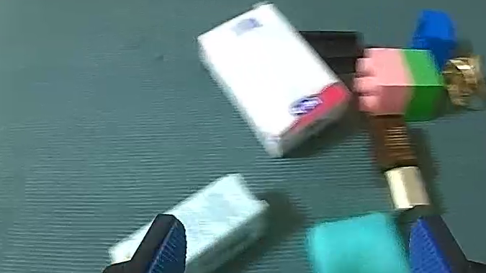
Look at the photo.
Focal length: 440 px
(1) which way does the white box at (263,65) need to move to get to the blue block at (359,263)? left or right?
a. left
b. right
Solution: b
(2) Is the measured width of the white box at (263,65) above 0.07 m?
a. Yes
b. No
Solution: b
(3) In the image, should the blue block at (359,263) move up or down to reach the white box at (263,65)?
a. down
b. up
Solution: b
